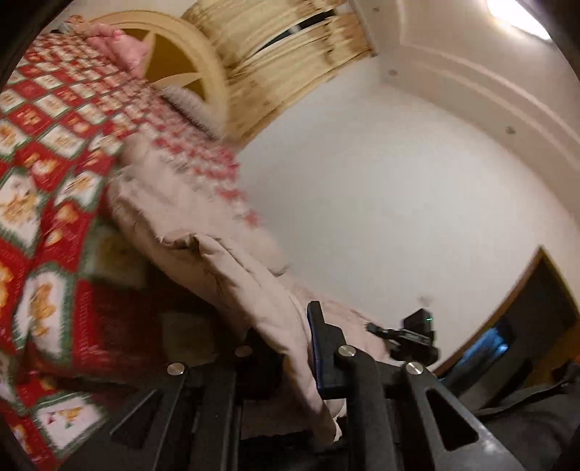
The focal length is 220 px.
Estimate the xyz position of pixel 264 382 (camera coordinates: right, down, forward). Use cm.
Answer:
(-0.9, 4.6, 6.6)

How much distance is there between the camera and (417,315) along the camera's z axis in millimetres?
425

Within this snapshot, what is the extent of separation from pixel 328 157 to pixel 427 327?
1937 mm

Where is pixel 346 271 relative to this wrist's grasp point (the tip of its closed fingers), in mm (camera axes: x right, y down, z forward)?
(402, 130, 1468)

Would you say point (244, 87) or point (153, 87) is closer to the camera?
point (153, 87)

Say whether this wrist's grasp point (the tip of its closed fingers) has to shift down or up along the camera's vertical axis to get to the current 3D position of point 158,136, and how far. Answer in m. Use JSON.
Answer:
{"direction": "up", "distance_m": 0.407}

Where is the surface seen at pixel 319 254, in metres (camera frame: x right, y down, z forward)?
(0.221, 0.043, 1.752)

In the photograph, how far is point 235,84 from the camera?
4.875ft

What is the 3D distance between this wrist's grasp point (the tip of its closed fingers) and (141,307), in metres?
0.151

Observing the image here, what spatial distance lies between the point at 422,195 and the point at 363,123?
1043mm

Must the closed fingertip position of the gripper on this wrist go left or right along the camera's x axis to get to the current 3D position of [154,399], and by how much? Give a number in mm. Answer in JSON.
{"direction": "left", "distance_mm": 46}

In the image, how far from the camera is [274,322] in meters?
0.085

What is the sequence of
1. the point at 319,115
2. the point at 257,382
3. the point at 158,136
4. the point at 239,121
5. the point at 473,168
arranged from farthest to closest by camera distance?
the point at 319,115 → the point at 239,121 → the point at 473,168 → the point at 158,136 → the point at 257,382

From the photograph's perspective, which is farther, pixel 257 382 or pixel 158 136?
pixel 158 136

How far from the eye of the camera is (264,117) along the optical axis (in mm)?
1833

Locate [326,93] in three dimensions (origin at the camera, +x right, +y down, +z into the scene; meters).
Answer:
(0.370, -1.673, 1.948)

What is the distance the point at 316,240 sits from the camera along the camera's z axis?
180.1 cm

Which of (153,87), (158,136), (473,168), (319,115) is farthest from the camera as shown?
(319,115)

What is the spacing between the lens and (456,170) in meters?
1.395

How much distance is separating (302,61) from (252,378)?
2.317m

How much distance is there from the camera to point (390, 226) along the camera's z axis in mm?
1537

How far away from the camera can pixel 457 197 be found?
1.343m

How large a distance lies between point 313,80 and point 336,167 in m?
0.942

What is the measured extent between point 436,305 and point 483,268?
46.1 centimetres

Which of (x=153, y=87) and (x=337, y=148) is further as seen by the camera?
(x=337, y=148)

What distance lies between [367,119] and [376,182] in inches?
33.51

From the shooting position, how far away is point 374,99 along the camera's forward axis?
201.5 centimetres
